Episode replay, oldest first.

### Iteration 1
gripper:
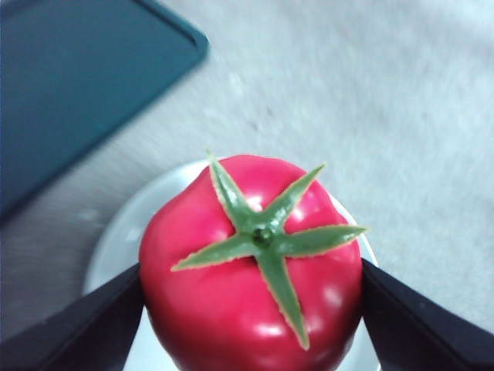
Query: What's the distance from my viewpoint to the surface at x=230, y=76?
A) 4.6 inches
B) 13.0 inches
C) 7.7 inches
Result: B
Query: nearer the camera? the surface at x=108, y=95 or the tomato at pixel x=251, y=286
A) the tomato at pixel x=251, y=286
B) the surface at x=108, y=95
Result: A
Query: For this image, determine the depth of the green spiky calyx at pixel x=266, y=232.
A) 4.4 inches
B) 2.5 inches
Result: A
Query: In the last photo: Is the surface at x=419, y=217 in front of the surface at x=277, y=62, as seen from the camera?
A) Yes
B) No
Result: A
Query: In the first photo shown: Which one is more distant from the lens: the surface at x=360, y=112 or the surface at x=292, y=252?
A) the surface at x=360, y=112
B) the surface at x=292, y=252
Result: A

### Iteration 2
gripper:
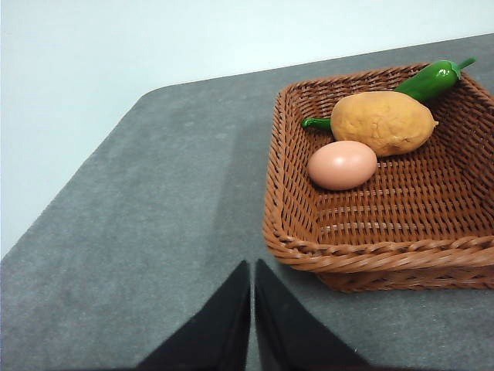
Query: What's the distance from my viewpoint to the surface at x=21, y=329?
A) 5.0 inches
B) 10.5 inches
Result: B
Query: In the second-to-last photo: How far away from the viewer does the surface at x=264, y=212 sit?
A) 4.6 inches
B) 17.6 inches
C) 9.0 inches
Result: A
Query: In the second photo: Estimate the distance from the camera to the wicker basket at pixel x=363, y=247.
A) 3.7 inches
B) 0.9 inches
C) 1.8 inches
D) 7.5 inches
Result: D
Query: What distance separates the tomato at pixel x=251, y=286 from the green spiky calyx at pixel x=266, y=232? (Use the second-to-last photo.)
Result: 0.7 inches.
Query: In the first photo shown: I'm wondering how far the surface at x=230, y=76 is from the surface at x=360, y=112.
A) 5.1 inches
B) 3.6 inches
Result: A
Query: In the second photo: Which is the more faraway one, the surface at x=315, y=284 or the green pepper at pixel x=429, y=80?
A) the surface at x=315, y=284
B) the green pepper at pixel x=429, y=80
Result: B
